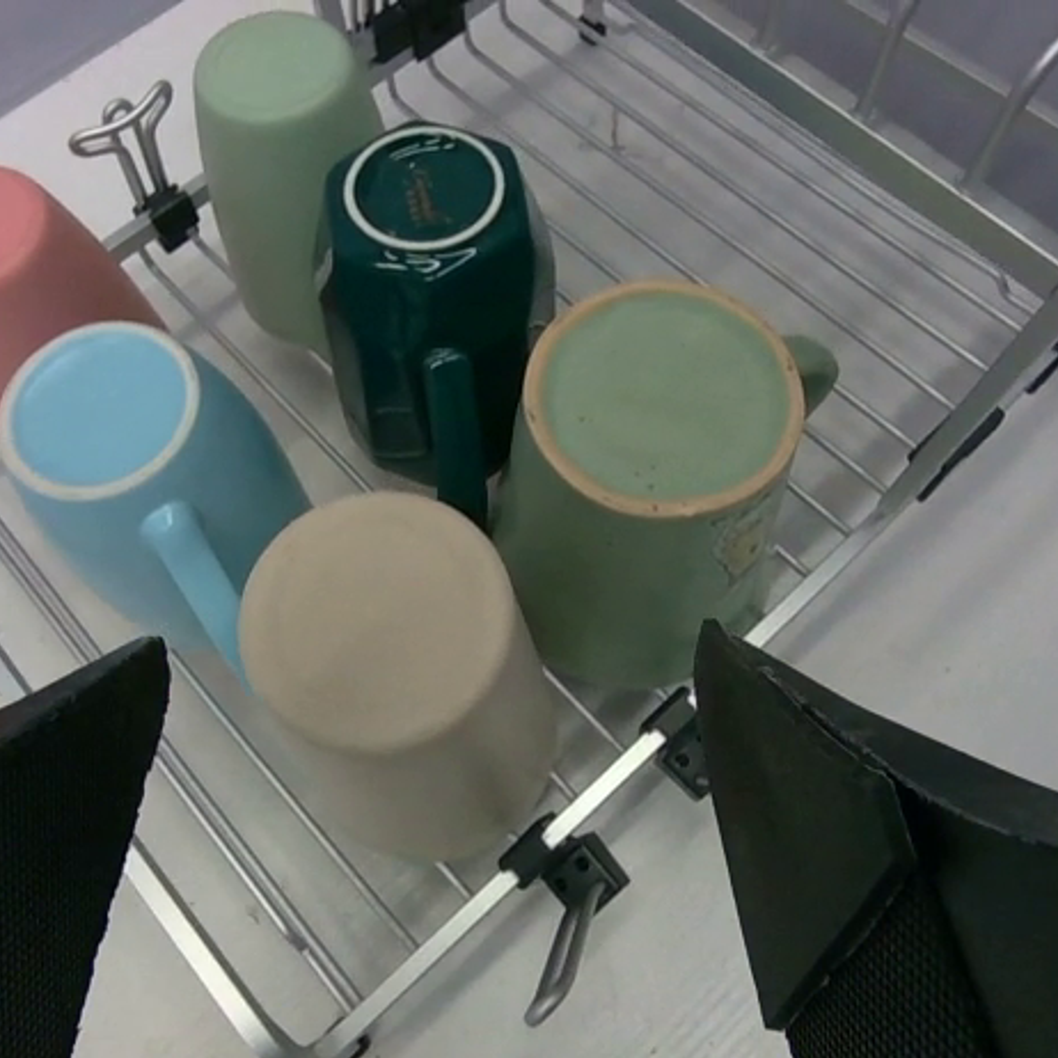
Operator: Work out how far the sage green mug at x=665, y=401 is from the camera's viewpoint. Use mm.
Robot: It's roughly 233 millimetres from the lens.
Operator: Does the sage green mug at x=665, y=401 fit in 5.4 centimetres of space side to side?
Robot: no
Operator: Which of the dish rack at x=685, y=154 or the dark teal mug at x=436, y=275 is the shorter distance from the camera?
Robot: The dark teal mug is closer.
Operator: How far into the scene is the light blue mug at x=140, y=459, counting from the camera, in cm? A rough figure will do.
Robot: Estimated at 24 centimetres.
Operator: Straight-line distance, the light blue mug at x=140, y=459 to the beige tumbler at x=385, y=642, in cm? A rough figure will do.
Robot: 10 centimetres
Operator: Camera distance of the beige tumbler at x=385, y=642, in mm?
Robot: Looks like 191 millimetres.
